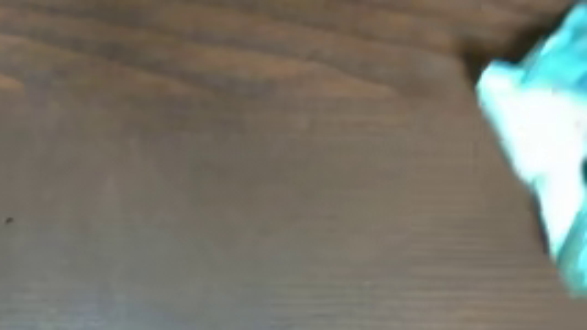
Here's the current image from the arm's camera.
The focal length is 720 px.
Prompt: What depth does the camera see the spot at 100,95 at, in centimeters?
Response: 30.7

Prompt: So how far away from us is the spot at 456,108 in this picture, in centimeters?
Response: 33.3

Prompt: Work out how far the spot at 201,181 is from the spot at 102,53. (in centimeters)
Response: 6.8

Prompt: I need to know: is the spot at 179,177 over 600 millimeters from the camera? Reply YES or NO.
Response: NO

